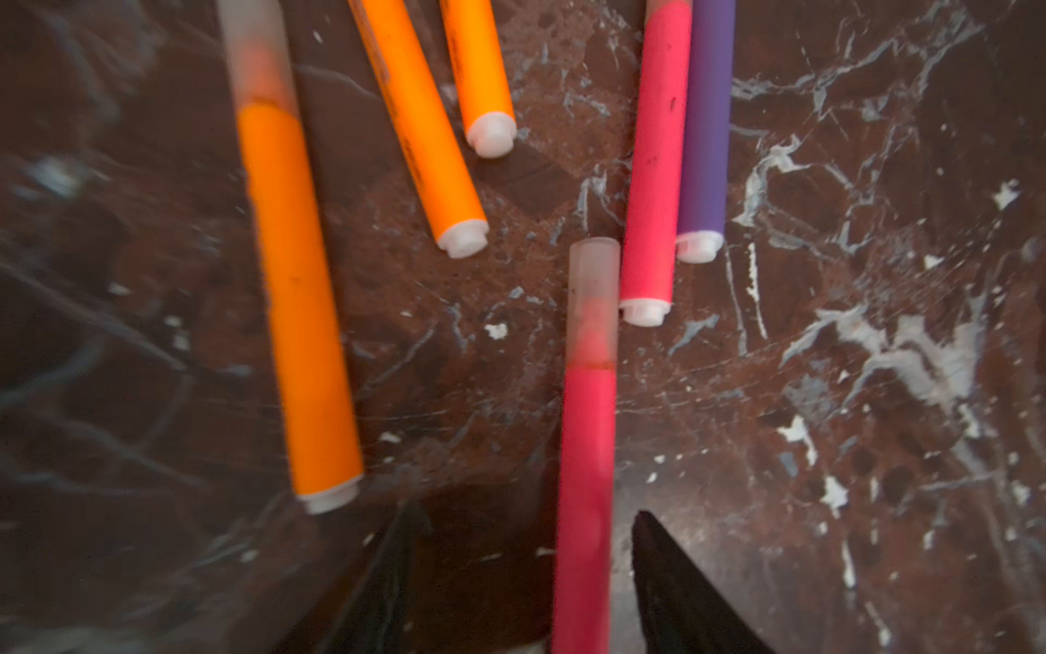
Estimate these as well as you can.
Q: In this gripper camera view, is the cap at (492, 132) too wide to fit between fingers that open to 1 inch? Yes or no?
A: no
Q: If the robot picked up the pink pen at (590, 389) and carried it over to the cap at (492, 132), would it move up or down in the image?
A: up
